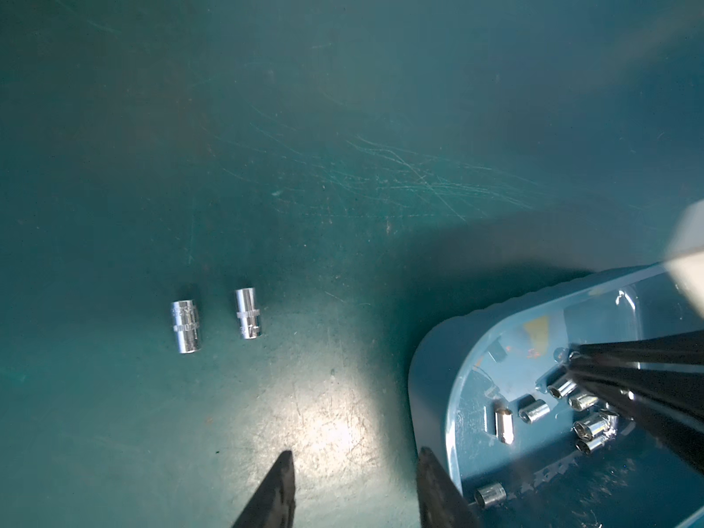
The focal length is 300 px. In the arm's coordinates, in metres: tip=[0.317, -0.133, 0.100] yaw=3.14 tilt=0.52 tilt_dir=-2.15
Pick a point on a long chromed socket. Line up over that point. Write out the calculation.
Long chromed socket: at (183, 310)
Where the gripper would land: (315, 359)
Error right in the image ≈ -0.068 m
Error up in the image ≈ 0.032 m
Image right, in the arm's axes = (cos(yaw), sin(yaw)) = (cos(3.14), sin(3.14)) = (-1.000, 0.002)
Image up, in the arm's axes = (-sin(yaw), cos(yaw)) = (-0.002, -1.000)
Move = error right · image right + error up · image up = -0.068 · (-1.000, 0.002) + 0.032 · (-0.002, -1.000) = (0.068, -0.032) m
Target = tip + move = (0.317, -0.133) + (0.068, -0.032) = (0.385, -0.165) m
Length of the move = √(0.068² + (-0.032)²) = 0.075 m
Lined up to begin with (within 0.02 m)? 0.075 ≥ 0.02, so no
